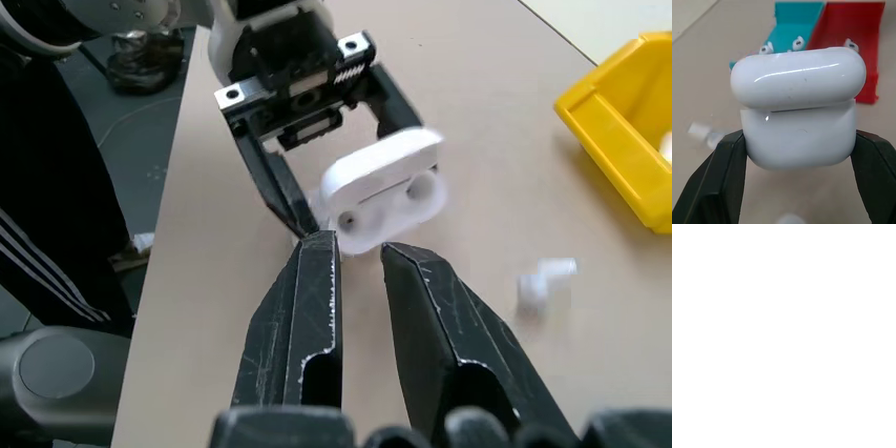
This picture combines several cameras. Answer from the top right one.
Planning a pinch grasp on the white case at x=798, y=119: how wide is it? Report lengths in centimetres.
4.7 centimetres
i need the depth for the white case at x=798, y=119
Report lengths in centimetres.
8.0 centimetres
